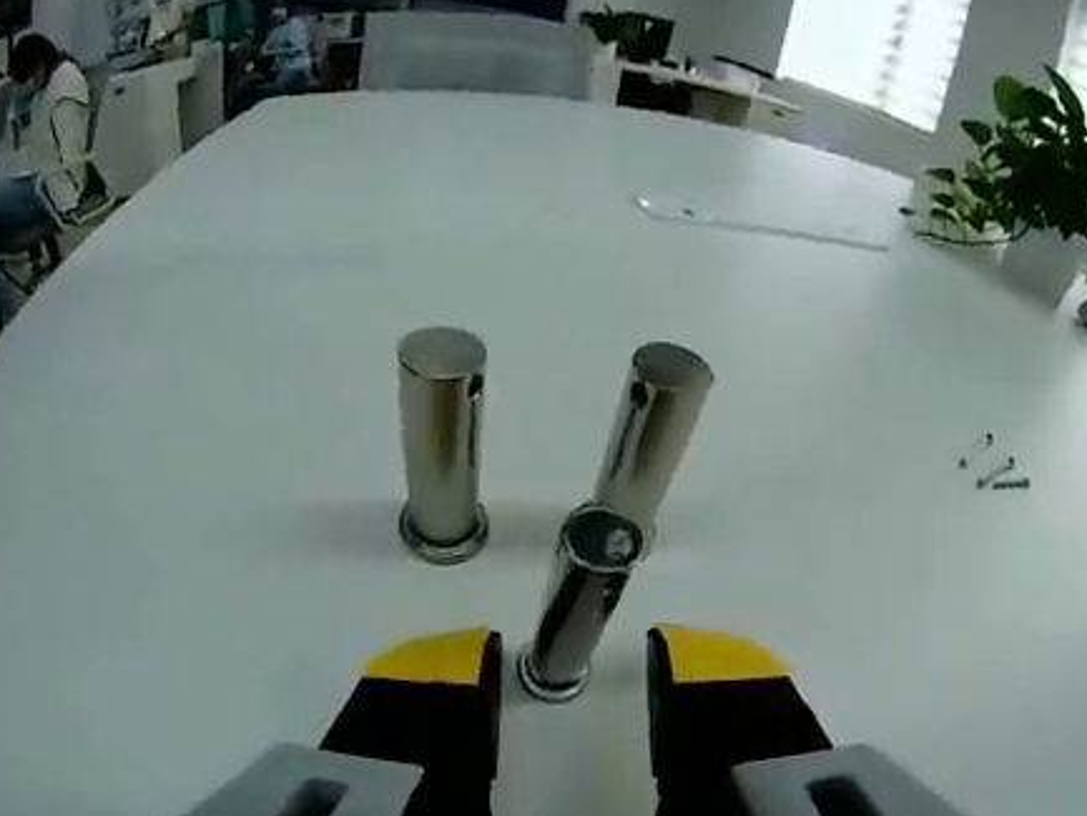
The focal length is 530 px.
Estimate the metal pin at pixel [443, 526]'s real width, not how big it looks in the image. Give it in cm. 1.9 centimetres
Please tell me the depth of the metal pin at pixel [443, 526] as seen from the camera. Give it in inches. 5.5 inches
